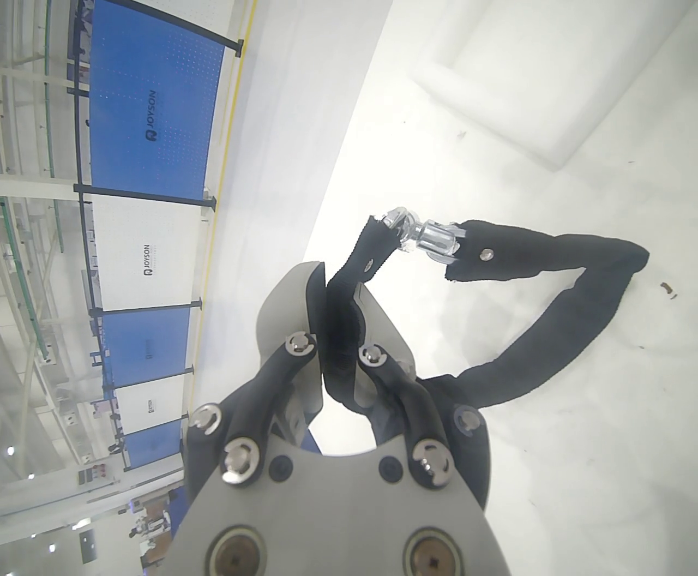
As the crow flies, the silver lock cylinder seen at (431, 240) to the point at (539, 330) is 14.3 cm.
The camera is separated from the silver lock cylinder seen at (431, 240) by 13.7 cm.
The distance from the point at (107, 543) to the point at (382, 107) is 661.3 cm.
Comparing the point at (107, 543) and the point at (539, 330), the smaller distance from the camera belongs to the point at (539, 330).
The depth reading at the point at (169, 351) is 373.6 cm.
